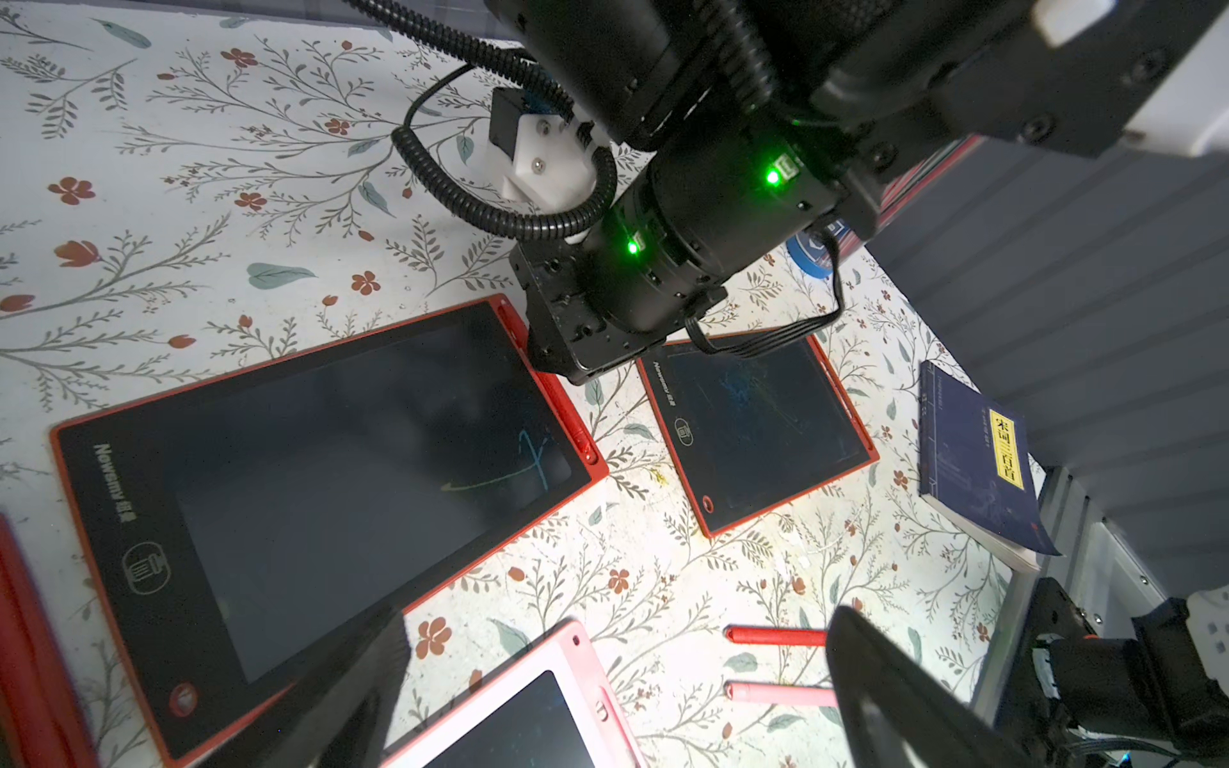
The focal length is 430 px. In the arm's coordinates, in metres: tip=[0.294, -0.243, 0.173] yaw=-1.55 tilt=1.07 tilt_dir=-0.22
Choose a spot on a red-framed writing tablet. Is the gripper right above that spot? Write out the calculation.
Red-framed writing tablet: pixel (319, 479)
Going straight down, the gripper lands at: (493, 649)
Gap right in the image ≈ -0.097 m
Gap up in the image ≈ 0.068 m
Image right, in the arm's axes = (cos(yaw), sin(yaw)) = (cos(-1.55), sin(-1.55)) = (0.021, -1.000)
Image up, in the arm's axes = (-sin(yaw), cos(yaw)) = (1.000, 0.021)
Move = gap right × image right + gap up × image up = -0.097 × (0.021, -1.000) + 0.068 × (1.000, 0.021) = (0.066, 0.098) m
Goal = tip + move = (0.294, -0.243) + (0.066, 0.098) = (0.360, -0.145) m
Distance to move = √(0.066² + 0.098²) = 0.118 m
Lined up (within 0.02 m)? 0.118 ≥ 0.02, so no
